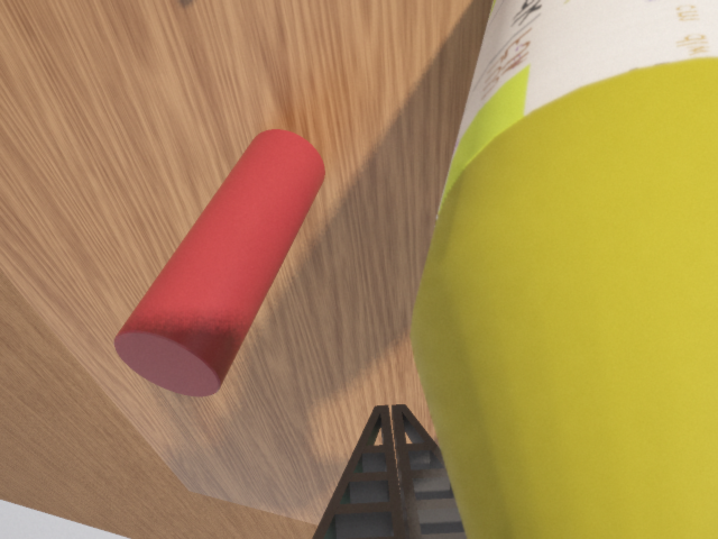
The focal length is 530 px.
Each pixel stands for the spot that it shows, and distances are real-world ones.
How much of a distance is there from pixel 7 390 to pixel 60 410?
25.4 centimetres

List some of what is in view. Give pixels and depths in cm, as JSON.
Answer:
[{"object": "cylinder", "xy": [223, 268], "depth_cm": 13.3}, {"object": "bottle", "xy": [580, 276], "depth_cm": 3.8}]

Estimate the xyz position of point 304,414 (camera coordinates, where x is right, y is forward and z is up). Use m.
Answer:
(-0.033, 0.323, -0.088)

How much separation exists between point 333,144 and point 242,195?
3.7 cm

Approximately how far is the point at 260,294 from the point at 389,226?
0.064 meters

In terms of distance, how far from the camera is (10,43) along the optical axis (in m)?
0.176

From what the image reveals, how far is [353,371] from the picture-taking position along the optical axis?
270 mm

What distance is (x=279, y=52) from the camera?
0.498ft

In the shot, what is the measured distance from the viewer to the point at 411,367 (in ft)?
0.831

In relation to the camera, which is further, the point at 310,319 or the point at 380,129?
the point at 310,319

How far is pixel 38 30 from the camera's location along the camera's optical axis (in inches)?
6.66

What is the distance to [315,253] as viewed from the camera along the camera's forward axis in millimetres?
211

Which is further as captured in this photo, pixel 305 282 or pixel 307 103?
pixel 305 282

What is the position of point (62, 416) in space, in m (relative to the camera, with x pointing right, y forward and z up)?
(-1.383, 2.491, -0.682)

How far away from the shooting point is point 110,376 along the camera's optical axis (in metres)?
0.362

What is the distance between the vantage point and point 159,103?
177 millimetres

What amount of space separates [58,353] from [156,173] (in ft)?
6.729
